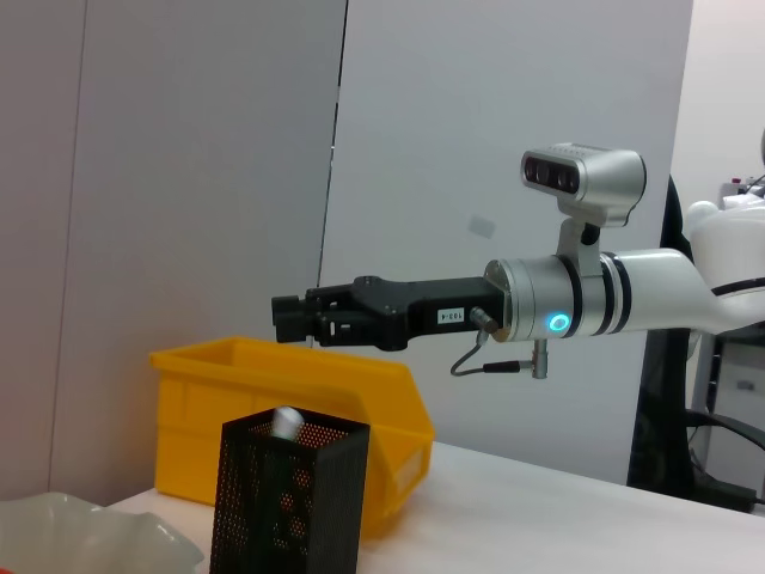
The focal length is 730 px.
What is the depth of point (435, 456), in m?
0.807
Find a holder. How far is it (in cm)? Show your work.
Location: (288, 504)
Opposite edges: (216, 487), (362, 500)
Size in pixels = √((362 − 216)² + (500 − 487)²) = 147 px
True size ≈ 9.6 cm
Depth = focal length × true size ÷ size in pixels = 730 × 9.6 ÷ 147 = 47.7 cm
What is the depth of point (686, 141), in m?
2.513
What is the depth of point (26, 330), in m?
0.534
